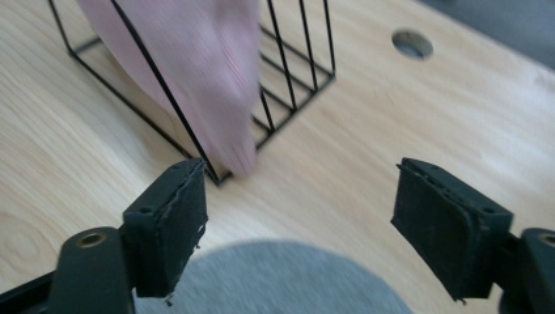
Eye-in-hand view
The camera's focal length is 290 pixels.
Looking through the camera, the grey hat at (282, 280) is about 18.3 centimetres away.
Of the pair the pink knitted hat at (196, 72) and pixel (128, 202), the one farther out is pixel (128, 202).
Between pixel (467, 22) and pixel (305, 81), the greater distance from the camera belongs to pixel (467, 22).
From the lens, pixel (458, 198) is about 7.3 centimetres away.
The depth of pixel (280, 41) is 27.1 centimetres.
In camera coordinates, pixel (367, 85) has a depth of 28.5 centimetres.
